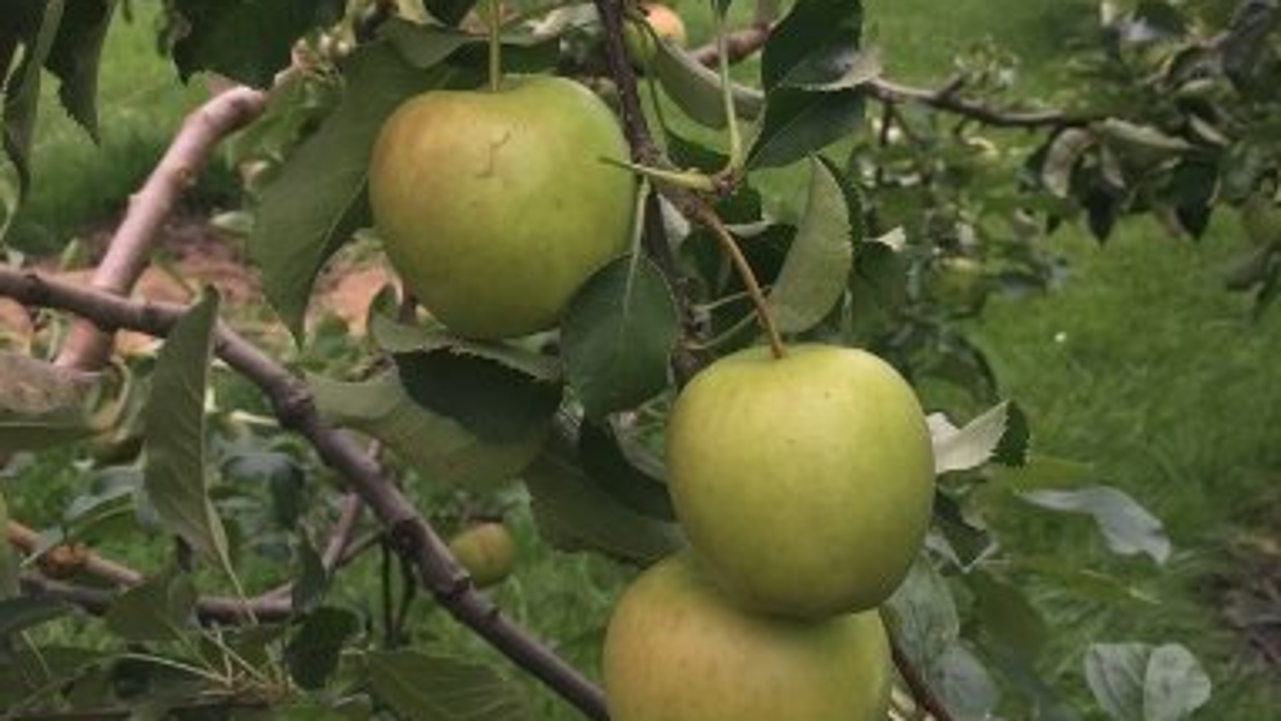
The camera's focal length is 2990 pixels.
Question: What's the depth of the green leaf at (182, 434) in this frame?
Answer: About 870 millimeters.

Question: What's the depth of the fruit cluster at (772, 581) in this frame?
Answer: About 655 millimeters.

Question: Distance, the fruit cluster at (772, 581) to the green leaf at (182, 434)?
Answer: About 266 millimeters.

